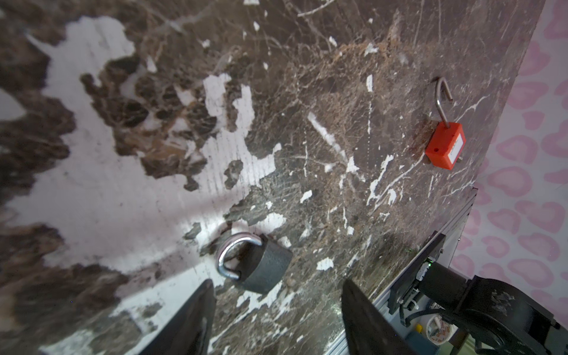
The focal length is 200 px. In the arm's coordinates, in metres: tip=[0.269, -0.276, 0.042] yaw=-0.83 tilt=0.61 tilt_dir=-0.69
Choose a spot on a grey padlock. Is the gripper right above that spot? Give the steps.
Grey padlock: at (257, 274)
Where the gripper would land: (242, 248)
Error right in the picture: about 0.003 m
Error up in the picture: about -0.011 m
Picture right, in the arm's axes = (cos(yaw), sin(yaw)) = (cos(-0.83), sin(-0.83)) = (0.675, -0.738)
Picture up, in the arm's axes = (-sin(yaw), cos(yaw)) = (0.738, 0.675)
Move = error right * picture right + error up * picture up = 0.003 * (0.675, -0.738) + (-0.011) * (0.738, 0.675) = (-0.006, -0.010) m
Goal = tip + move = (0.269, -0.276) + (-0.006, -0.010) = (0.263, -0.286) m
Distance to move = sqrt((-0.006)^2 + (-0.010)^2) = 0.012 m
Lined up (within 0.02 m)? 0.012 < 0.02, so yes
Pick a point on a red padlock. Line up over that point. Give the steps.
Red padlock: at (446, 143)
Where the gripper would land: (242, 248)
Error right in the picture: about 0.241 m
Error up in the picture: about 0.033 m
Picture right, in the arm's axes = (cos(yaw), sin(yaw)) = (cos(-0.83), sin(-0.83)) = (0.675, -0.738)
Picture up, in the arm's axes = (-sin(yaw), cos(yaw)) = (0.738, 0.675)
Move = error right * picture right + error up * picture up = 0.241 * (0.675, -0.738) + 0.033 * (0.738, 0.675) = (0.187, -0.156) m
Goal = tip + move = (0.269, -0.276) + (0.187, -0.156) = (0.456, -0.432) m
Distance to move = sqrt(0.187^2 + (-0.156)^2) = 0.244 m
Lined up to begin with (within 0.02 m)? 0.244 >= 0.02, so no
